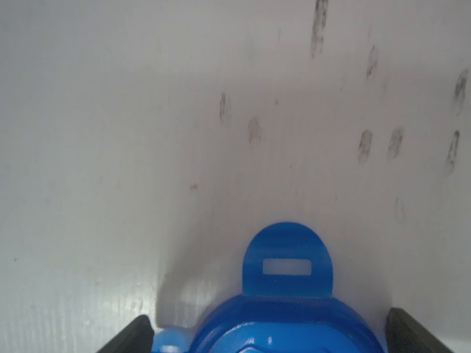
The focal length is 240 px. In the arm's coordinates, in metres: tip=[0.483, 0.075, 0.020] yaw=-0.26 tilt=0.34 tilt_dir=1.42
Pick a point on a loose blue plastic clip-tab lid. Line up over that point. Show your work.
Loose blue plastic clip-tab lid: pixel (284, 330)
Going straight down, the gripper lands at: (256, 327)
Gap right in the image ≈ 0.011 m
Gap up in the image ≈ 0.007 m
Image right, in the arm's axes = (cos(yaw), sin(yaw)) = (cos(-0.26), sin(-0.26)) = (0.966, -0.257)
Image up, in the arm's axes = (-sin(yaw), cos(yaw)) = (0.257, 0.966)
Move = gap right × image right + gap up × image up = 0.011 × (0.966, -0.257) + 0.007 × (0.257, 0.966) = (0.012, 0.004) m
Goal = tip + move = (0.483, 0.075) + (0.012, 0.004) = (0.495, 0.079) m
Distance to move = √(0.012² + 0.004²) = 0.013 m
Lined up before moving (within 0.02 m)? 0.013 < 0.02, so yes
